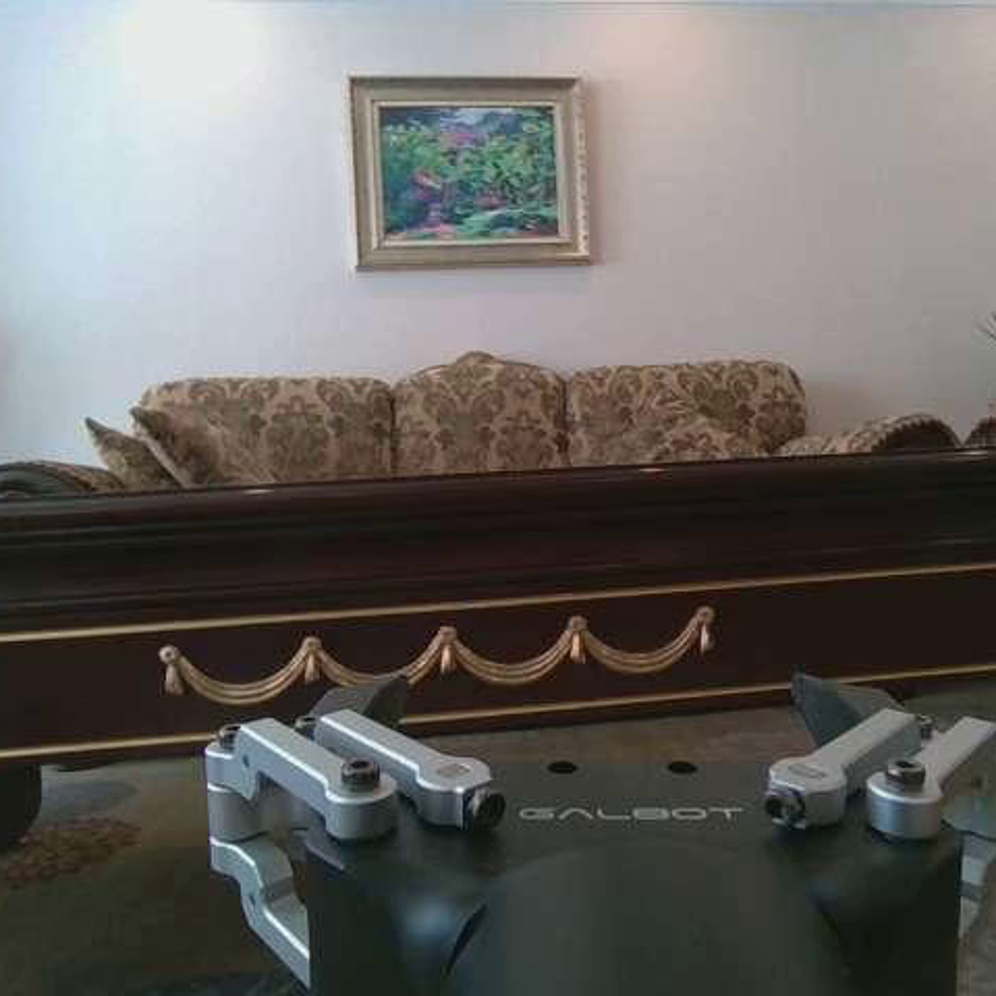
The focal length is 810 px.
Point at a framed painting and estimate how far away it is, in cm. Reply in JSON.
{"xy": [469, 164], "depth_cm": 260.8}
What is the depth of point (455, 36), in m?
2.637
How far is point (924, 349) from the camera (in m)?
2.752
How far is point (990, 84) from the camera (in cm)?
282.5
